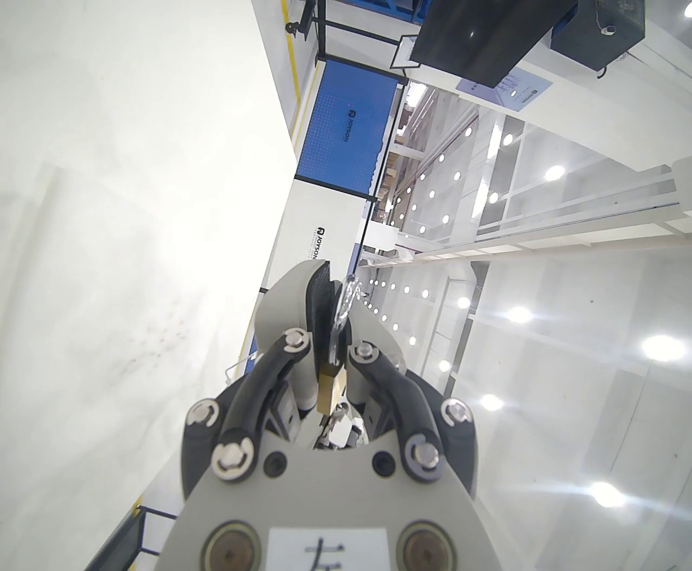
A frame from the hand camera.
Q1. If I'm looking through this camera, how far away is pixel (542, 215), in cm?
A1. 637.4 cm.

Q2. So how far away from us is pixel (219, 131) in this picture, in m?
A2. 0.251 m.

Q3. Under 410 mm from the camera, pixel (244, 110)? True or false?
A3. True.

